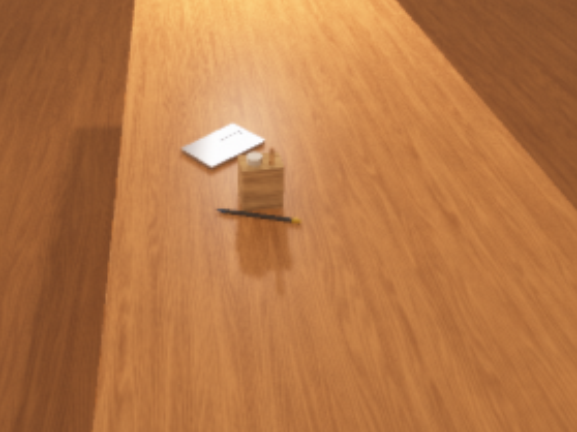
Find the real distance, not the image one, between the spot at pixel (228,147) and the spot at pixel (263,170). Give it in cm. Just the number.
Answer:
18
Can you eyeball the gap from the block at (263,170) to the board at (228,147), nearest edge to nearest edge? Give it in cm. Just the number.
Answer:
8
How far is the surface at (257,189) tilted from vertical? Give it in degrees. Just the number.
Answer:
0
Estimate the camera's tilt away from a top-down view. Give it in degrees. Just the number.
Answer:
53
